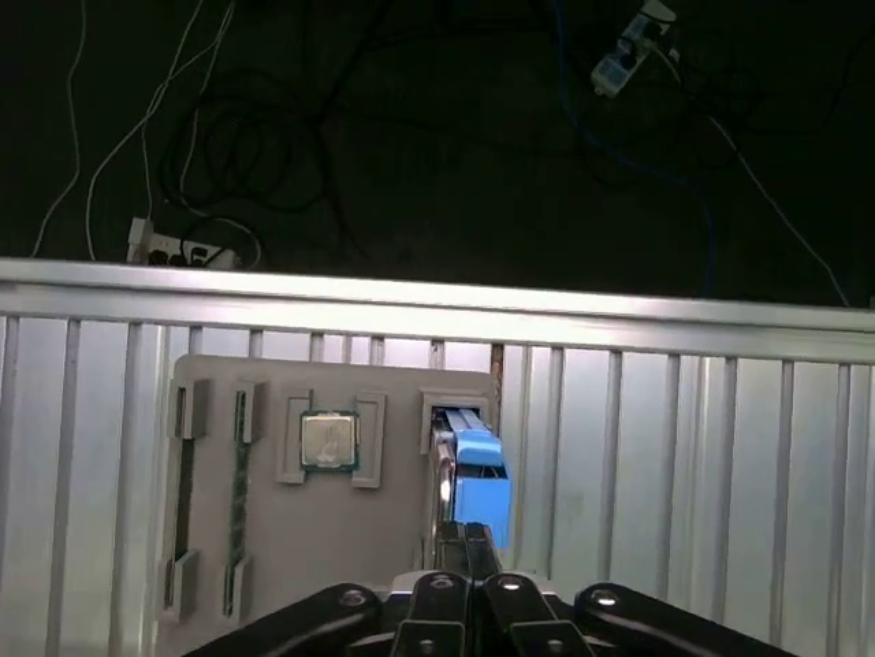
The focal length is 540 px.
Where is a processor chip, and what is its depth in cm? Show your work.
Pixel: (330, 434)
Edge pixels: (329, 412), (329, 470)
Span in pixels = 470 - 412 = 58 px
True span ~ 3.6 cm
Distance = focal length * true span / span in pixels = 540 * 3.6 / 58 = 33.5 cm
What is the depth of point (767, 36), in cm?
122.3
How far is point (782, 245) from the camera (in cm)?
122.7
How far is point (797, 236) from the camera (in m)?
1.228
